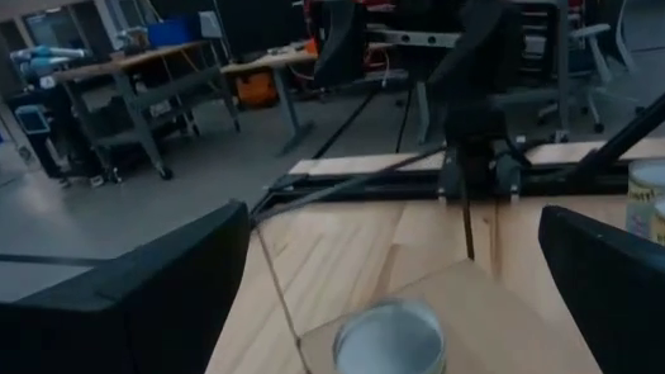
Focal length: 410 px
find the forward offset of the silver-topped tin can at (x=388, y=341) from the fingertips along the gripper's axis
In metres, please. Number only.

0.093

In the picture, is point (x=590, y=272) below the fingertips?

yes

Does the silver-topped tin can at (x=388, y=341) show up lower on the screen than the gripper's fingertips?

yes

